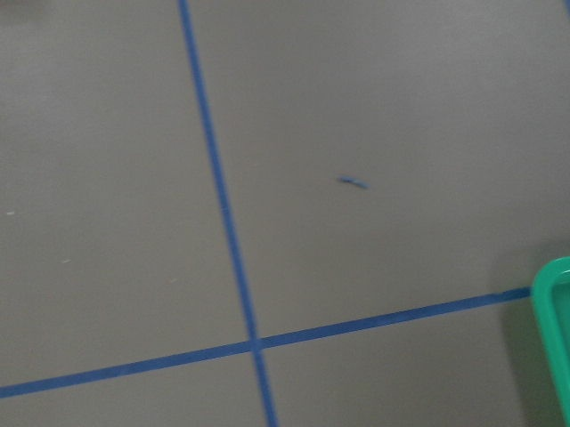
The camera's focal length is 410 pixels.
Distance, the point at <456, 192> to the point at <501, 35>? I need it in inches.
6.9
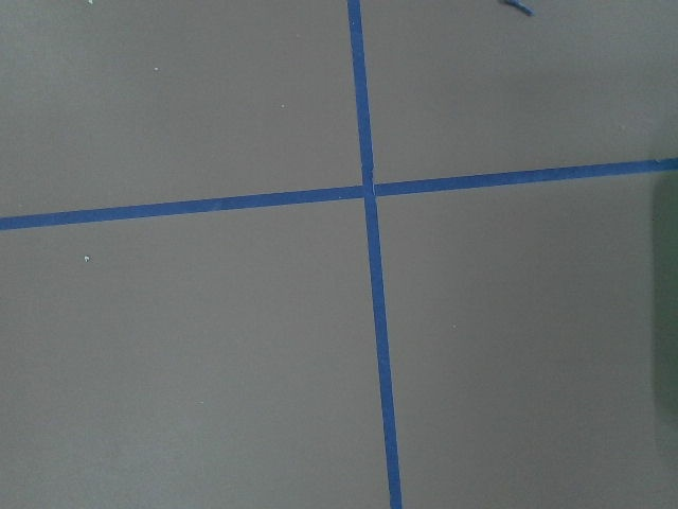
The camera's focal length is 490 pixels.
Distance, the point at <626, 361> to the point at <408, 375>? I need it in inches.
7.1
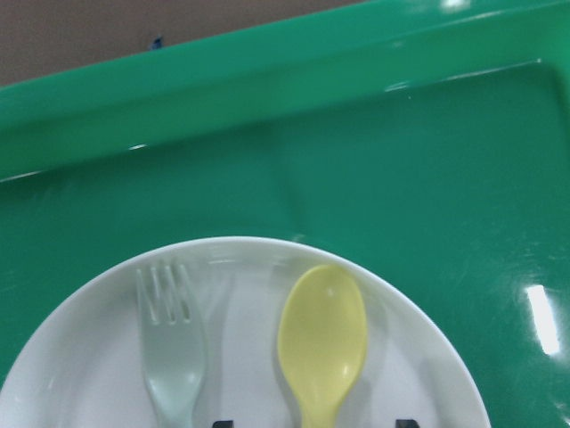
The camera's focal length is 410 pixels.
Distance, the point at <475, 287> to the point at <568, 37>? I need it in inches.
3.8
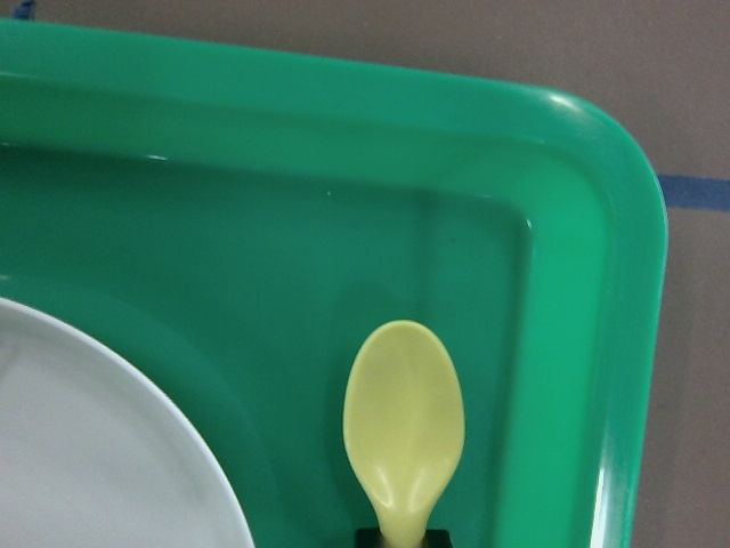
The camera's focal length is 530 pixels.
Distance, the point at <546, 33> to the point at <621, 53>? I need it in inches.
0.9
